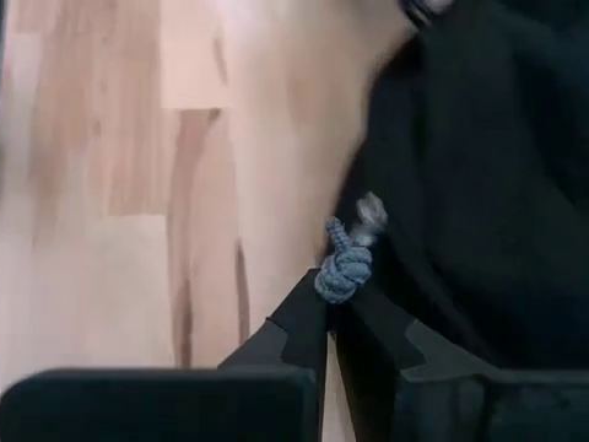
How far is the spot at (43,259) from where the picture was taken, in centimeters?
20.2 centimeters

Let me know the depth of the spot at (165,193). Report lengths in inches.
9.2 inches

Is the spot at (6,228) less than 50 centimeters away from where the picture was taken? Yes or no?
yes

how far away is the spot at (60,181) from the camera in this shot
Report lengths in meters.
0.223 meters

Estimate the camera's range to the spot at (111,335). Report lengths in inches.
7.8 inches

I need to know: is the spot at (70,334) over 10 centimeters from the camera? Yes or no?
yes

